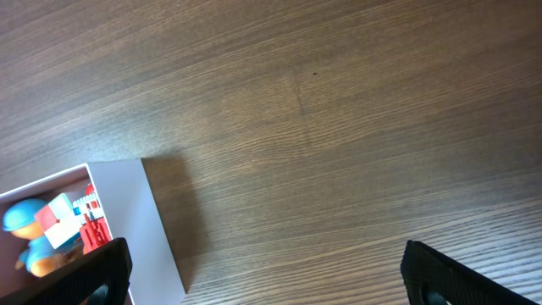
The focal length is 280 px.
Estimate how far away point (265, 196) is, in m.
0.338
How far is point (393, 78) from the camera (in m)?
0.315
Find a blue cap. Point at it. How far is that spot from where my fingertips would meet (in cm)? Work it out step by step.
Where the fingertips would meet: at (268, 252), depth ≈ 9.5 cm
Blue cap: at (19, 219), depth ≈ 33.0 cm
Ahead = object depth - fingertip depth = 33.0 - 9.5 = 23.5 cm
Right of the fingertips ≈ -30.1 cm
Down from the fingertips ≈ 4.7 cm
Straight-line distance = √(ahead² + right² + down²) = √(23.5² + (-30.1)² + 4.7²) = 38.5 cm
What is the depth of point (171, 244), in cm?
35.5
